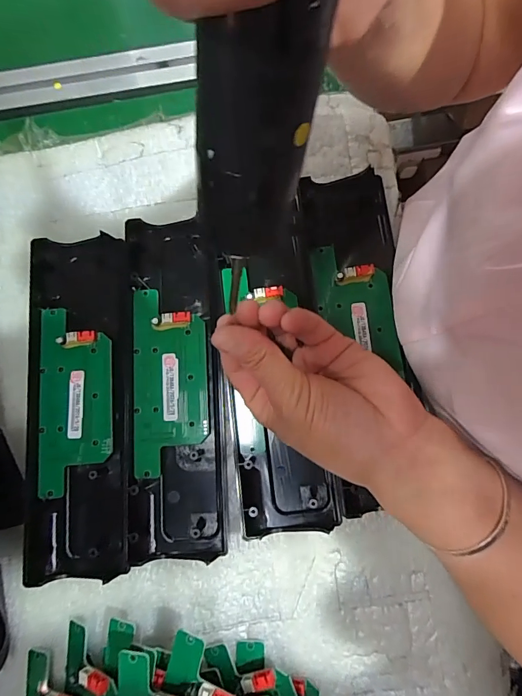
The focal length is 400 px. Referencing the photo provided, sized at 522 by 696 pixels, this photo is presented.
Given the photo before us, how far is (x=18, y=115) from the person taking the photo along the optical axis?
1.185 ft

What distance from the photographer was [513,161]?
0.144m

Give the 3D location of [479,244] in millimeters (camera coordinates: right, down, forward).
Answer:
(87, -42, 159)

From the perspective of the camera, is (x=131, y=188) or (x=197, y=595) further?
(x=131, y=188)

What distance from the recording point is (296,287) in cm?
30.1

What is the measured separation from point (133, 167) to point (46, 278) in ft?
0.383

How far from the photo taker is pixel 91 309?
31.0 centimetres

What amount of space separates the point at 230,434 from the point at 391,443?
0.135m

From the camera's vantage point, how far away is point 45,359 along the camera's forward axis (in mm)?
301

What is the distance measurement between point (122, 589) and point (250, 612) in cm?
9.2

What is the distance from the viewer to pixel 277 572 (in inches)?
10.93

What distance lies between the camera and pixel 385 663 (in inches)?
10.49

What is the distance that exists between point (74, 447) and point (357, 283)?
24.1cm

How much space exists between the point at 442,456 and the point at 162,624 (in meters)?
0.225

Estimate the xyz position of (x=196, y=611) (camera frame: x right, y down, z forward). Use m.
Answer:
(-0.045, 0.183, 0.276)

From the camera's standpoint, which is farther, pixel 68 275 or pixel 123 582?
pixel 68 275

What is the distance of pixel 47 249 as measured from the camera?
31.1cm

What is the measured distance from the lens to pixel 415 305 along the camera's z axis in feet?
0.763

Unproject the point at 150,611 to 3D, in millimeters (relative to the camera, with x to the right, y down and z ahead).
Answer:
(-77, 185, 280)

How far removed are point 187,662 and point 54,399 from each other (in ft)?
0.641

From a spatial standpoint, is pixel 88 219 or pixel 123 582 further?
pixel 88 219
